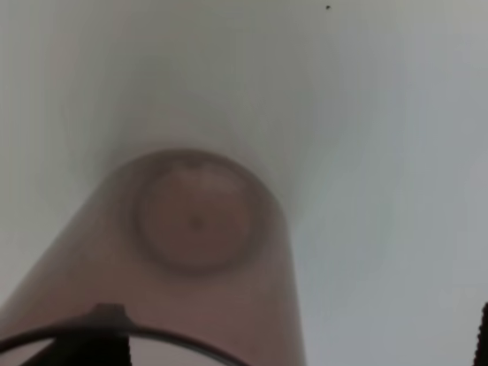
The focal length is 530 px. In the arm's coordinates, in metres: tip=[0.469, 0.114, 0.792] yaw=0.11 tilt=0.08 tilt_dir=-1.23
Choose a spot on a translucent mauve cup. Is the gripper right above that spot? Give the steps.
Translucent mauve cup: pixel (195, 243)
Going straight down, the gripper lands at: (292, 188)
Offset right in the image ≈ -0.034 m
Offset up in the image ≈ -0.018 m
Image right, in the arm's axes = (cos(yaw), sin(yaw)) = (cos(0.11), sin(0.11)) = (0.994, 0.110)
Image up, in the arm's axes = (-sin(yaw), cos(yaw)) = (-0.110, 0.994)
Move = offset right × image right + offset up × image up = -0.034 × (0.994, 0.110) + (-0.018) × (-0.110, 0.994) = (-0.032, -0.022) m
New position = tip + move = (0.469, 0.114) + (-0.032, -0.022) = (0.437, 0.092) m
Distance to move = √((-0.032)² + (-0.022)²) = 0.039 m
Lined up (within 0.02 m)? 0.039 ≥ 0.02, so no
